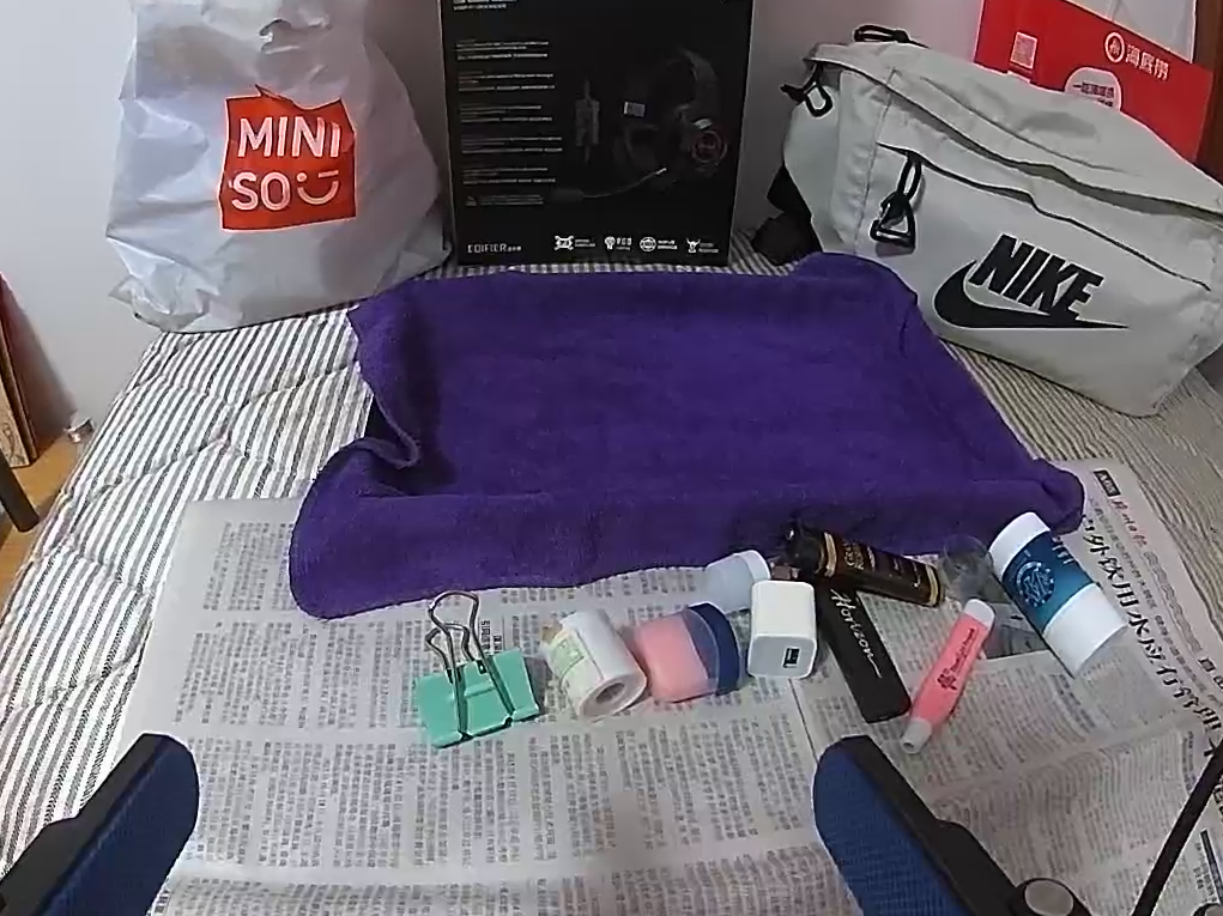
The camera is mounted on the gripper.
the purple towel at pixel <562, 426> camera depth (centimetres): 38
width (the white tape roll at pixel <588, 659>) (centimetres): 3
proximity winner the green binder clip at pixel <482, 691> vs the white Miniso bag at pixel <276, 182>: green binder clip
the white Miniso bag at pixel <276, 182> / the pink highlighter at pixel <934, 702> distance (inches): 17
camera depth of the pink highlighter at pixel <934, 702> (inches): 10
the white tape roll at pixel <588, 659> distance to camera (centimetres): 25
